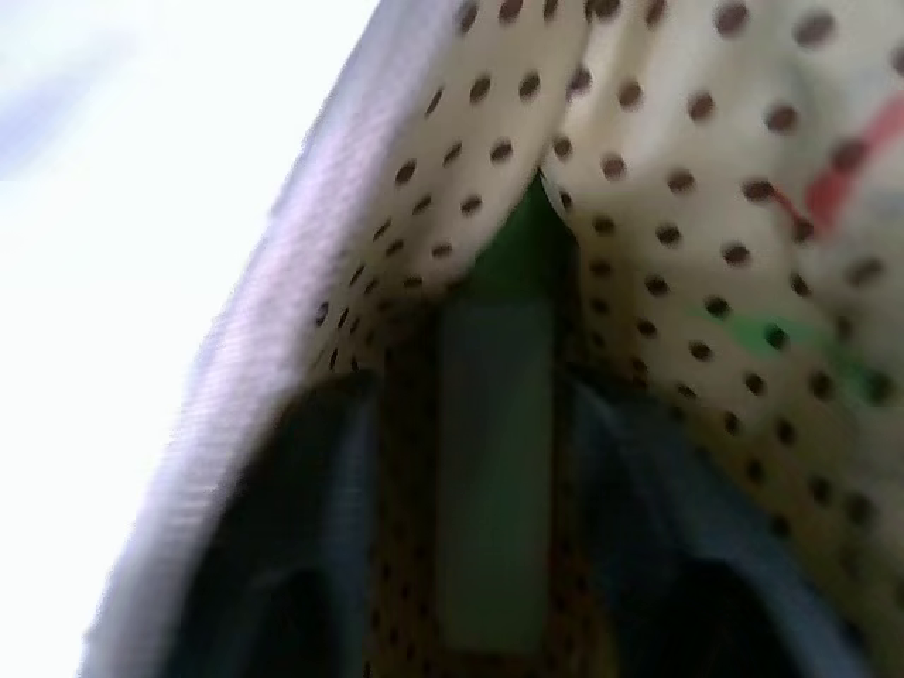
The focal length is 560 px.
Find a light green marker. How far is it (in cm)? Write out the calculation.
Pixel: (495, 509)
Edges: (439, 415), (552, 421)
Apparent size = √((552 − 439)² + (421 − 415)²) = 113 px
Physical size ≈ 2.0 cm
Depth = focal length × physical size ÷ apparent size = 560 × 2.0 ÷ 113 = 9.9 cm
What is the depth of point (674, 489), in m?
0.06
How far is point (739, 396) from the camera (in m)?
0.08
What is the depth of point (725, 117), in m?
0.07
